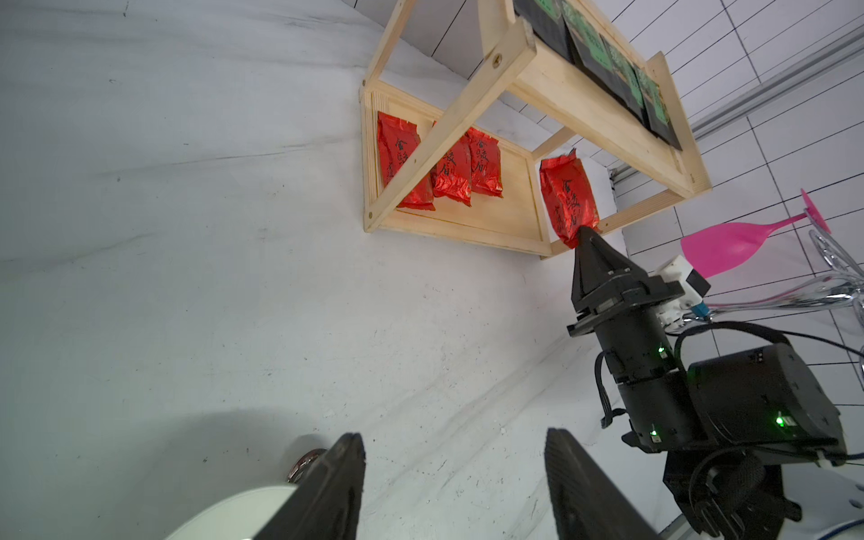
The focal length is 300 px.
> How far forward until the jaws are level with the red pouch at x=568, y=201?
9.8 in.
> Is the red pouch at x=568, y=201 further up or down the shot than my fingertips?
Up.
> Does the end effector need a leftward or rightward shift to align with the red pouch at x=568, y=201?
Right.
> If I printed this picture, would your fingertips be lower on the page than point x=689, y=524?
No.
